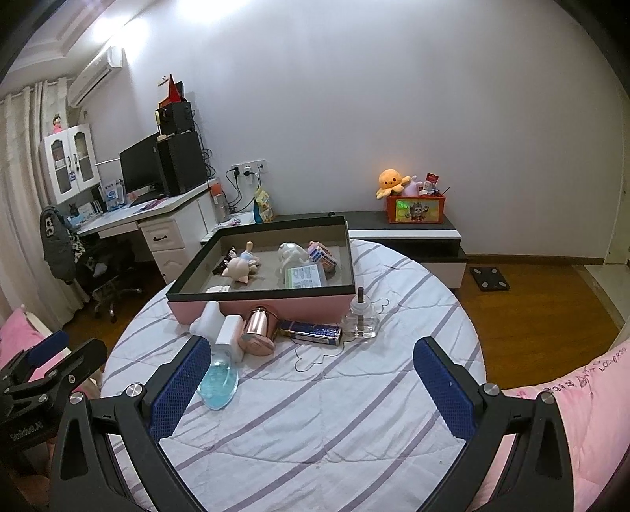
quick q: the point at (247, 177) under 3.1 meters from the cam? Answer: yep
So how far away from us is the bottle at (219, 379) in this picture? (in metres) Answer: 0.26
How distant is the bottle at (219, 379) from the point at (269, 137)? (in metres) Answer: 1.44
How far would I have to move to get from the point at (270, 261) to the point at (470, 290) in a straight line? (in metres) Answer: 1.39
